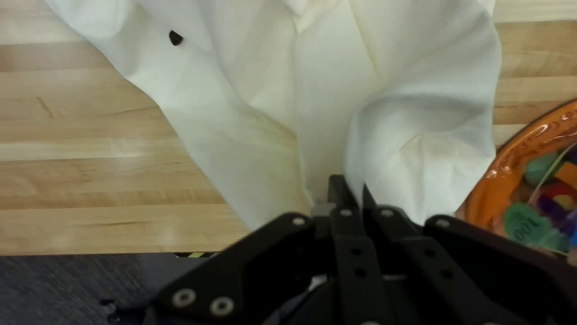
From where the picture was taken, the surface at (324, 234) is about 0.12 metres away.
From where the picture was taken, the surface at (61, 61) is about 0.32 metres away.
Relative to the camera, the surface at (279, 236) sits at a depth of 0.11 metres.
Between the surface at (166, 299) and the surface at (562, 56), the one lying at greater depth is the surface at (562, 56).
From the look of it, the surface at (280, 90) is 0.22 metres from the camera.
The z-distance from the camera to the surface at (308, 19) is 0.21 metres.
The Euclidean distance from the surface at (166, 299) to the surface at (562, 56) measures 0.38 metres.
